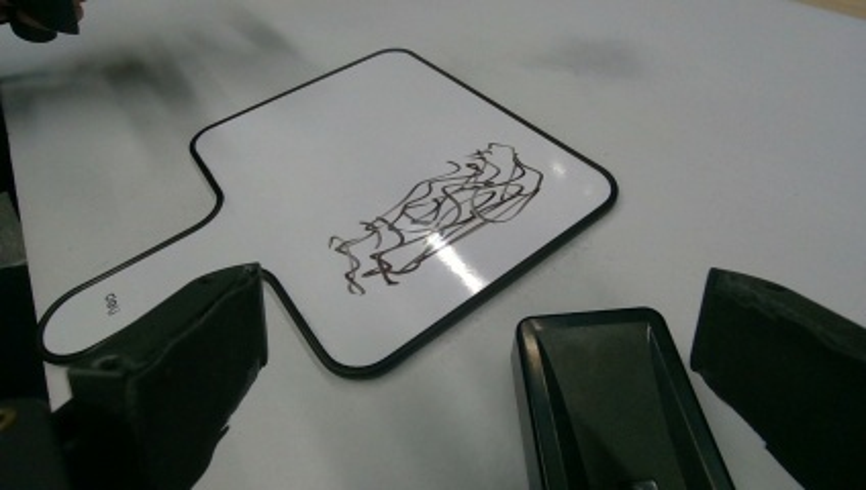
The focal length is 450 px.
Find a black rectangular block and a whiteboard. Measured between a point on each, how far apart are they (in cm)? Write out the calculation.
Black rectangular block: at (613, 399), depth ≈ 13.1 cm
Whiteboard: at (389, 174), depth ≈ 23.7 cm
Offset across the image ≈ 11.3 cm
Depth offset = 23.7 − 13.1 = 10.6 cm
Distance = √(offset across the image² + depth offset²) = √(11.3² + 10.6²) = 15.5 cm
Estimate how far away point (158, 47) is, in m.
0.367
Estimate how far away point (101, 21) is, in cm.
41.0
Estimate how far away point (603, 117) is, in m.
0.256
